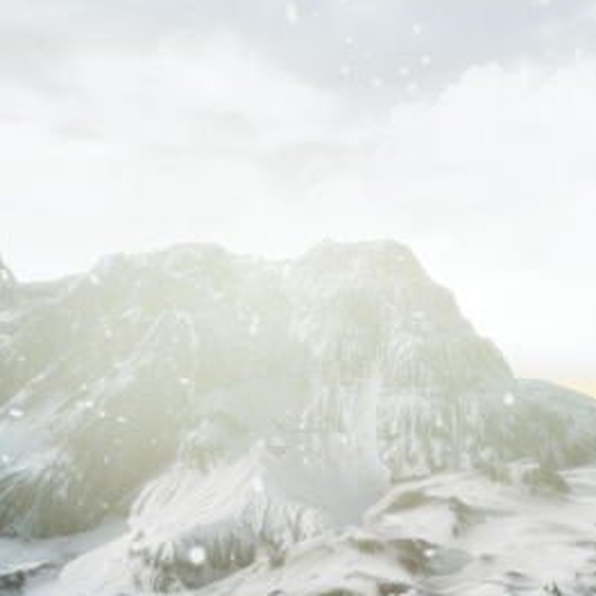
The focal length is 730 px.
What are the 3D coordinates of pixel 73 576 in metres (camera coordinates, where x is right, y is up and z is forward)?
(-3.04, -3.85, 10.47)

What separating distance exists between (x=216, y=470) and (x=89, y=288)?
21.7 ft

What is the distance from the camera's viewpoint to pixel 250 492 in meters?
12.0

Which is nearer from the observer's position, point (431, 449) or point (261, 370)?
point (431, 449)

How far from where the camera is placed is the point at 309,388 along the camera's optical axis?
1518 cm

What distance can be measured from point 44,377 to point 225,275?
21.4 feet

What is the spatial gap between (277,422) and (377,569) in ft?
20.7

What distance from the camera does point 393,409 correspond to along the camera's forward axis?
46.6 ft

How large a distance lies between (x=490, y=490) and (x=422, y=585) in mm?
3633

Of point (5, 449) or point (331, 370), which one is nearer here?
point (5, 449)

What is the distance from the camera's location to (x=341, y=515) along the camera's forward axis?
1179 cm

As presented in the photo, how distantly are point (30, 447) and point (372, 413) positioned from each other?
6.38m

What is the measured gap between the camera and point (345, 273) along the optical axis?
1739 cm

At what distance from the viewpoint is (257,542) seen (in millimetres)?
10531

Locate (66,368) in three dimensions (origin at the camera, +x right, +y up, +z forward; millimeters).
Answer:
(-4860, -1501, 16057)

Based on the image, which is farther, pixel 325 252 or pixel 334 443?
pixel 325 252

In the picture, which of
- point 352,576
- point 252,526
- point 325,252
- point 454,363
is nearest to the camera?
point 352,576

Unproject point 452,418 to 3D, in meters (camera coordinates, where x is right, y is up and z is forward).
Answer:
(3.02, -2.33, 13.89)

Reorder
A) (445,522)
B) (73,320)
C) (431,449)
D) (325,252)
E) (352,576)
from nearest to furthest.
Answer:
(352,576)
(445,522)
(431,449)
(73,320)
(325,252)

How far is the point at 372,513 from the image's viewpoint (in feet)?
38.8

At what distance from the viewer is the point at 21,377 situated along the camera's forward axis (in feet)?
52.4

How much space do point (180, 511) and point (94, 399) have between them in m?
3.37

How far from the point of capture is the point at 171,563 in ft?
33.0
